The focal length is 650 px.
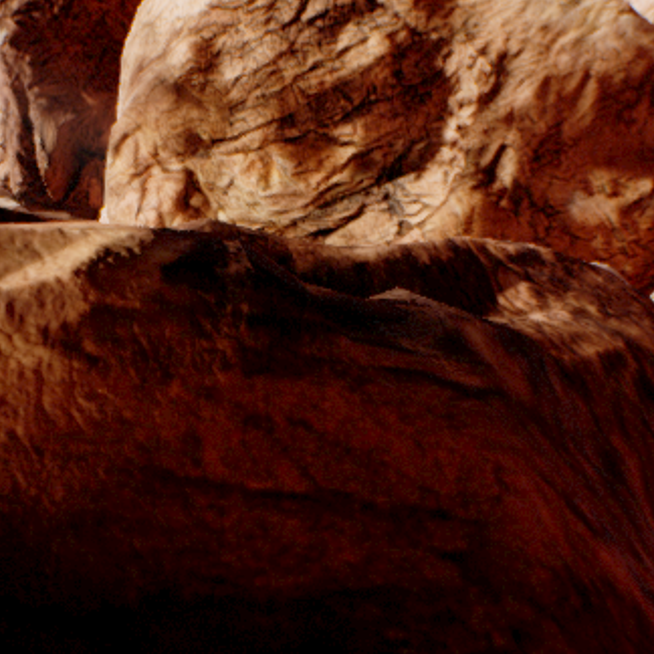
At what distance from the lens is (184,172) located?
97.3 feet

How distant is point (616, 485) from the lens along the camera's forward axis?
262 inches

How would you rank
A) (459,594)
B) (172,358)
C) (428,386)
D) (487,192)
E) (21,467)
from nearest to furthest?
1. (21,467)
2. (172,358)
3. (459,594)
4. (428,386)
5. (487,192)

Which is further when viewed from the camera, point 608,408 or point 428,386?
point 608,408

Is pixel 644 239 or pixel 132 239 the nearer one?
pixel 132 239

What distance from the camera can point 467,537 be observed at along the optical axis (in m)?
4.40

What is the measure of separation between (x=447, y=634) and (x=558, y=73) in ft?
89.9

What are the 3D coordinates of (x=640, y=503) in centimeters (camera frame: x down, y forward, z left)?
(182, 687, -306)

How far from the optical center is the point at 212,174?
2967cm

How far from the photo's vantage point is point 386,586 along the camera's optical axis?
4.08m

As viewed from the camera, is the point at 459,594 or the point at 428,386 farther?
the point at 428,386

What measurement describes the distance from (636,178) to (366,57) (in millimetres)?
11504

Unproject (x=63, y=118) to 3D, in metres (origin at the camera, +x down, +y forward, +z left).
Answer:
(-14.92, 47.11, 19.29)

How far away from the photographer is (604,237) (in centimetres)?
2846

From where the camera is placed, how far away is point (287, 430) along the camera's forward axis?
4020 millimetres

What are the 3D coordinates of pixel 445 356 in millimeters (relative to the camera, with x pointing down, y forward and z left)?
(299, 5876, -975)

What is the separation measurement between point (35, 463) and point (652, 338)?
799 cm

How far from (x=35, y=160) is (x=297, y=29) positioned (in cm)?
2977

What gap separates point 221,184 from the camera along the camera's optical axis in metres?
29.6

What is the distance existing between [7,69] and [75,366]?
170 feet

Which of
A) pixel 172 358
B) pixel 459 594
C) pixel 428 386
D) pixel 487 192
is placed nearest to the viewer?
pixel 172 358

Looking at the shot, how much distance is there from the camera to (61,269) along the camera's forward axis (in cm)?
407

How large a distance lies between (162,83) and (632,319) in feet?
86.8
